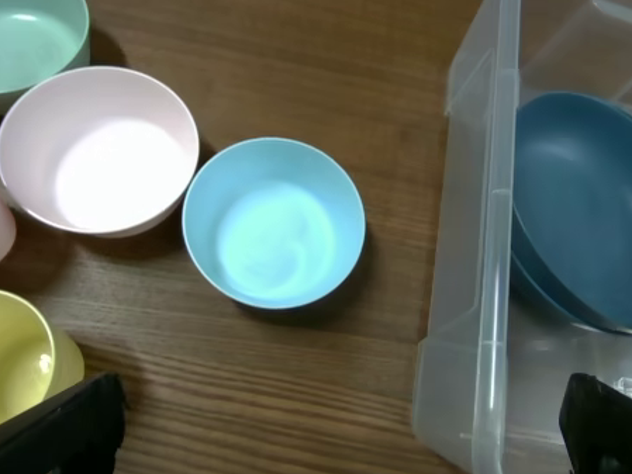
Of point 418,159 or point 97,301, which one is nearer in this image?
point 97,301

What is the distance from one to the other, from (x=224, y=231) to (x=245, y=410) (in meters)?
0.12

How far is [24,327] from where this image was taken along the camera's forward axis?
0.880 feet

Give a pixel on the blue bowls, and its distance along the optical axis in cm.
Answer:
(612, 211), 38.2 cm

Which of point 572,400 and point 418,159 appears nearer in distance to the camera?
point 572,400

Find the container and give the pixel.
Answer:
(472, 262)

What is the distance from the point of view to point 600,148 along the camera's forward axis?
1.270 feet

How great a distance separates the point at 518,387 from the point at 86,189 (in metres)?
0.35

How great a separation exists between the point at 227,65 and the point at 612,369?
403 mm

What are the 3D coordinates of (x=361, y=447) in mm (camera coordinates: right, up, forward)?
(31, -142, 306)

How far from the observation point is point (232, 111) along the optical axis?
373mm

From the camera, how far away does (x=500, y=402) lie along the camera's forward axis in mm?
201

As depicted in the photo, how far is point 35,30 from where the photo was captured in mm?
367

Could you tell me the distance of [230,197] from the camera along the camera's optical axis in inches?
13.29

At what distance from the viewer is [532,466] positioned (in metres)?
0.32

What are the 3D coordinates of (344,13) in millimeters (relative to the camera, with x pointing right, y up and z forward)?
(27, 209, 424)

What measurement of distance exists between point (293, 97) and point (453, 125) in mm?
136

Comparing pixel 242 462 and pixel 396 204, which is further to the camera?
pixel 396 204

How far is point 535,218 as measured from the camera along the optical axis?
37.6 cm
